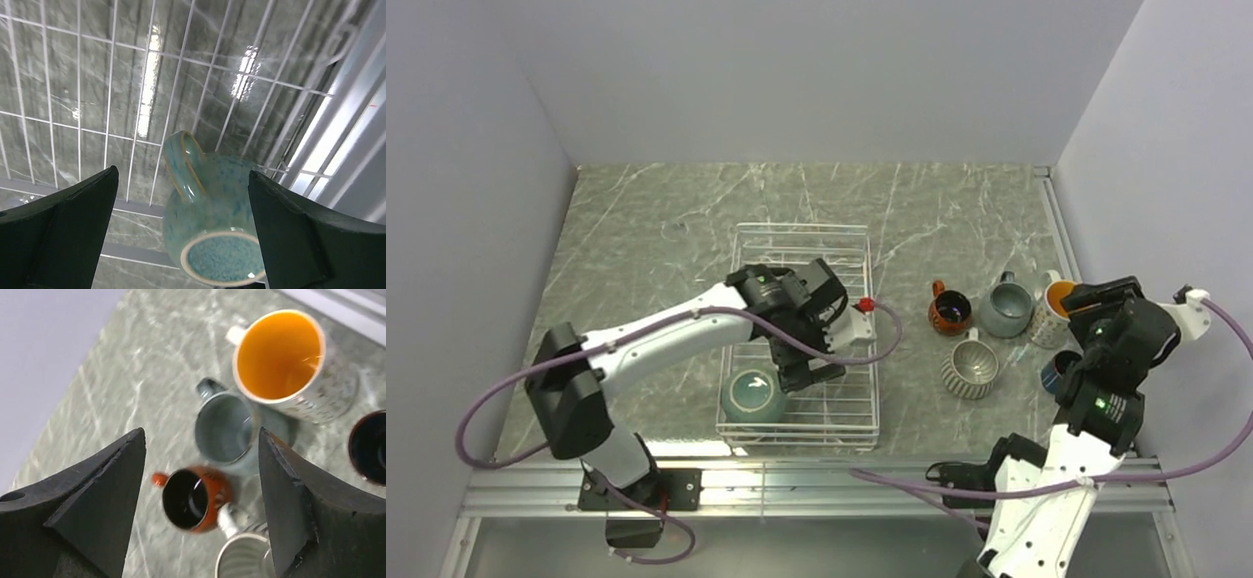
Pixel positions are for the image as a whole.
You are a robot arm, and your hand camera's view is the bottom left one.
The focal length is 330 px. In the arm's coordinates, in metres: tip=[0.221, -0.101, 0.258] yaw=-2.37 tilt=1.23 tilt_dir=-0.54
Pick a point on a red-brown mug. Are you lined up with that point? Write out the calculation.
Red-brown mug: pixel (193, 499)
Spot straight below the gripper: (353, 465)
Gap right in the image ~ -0.202 m
Gap up in the image ~ -0.040 m
Image right, in the arm's axes = (cos(yaw), sin(yaw)) = (cos(-2.37), sin(-2.37)) = (-0.717, -0.697)
Image up, in the arm's axes = (-sin(yaw), cos(yaw)) = (0.697, -0.717)
Move = gap right * image right + gap up * image up = -0.202 * (-0.717, -0.697) + (-0.040) * (0.697, -0.717) = (0.117, 0.169) m
Goal = tip + move = (0.221, -0.101) + (0.117, 0.169) = (0.338, 0.068) m
Length of the move = sqrt(0.117**2 + 0.169**2) = 0.206 m
Lined up (within 0.02 m)? 0.206 >= 0.02, so no
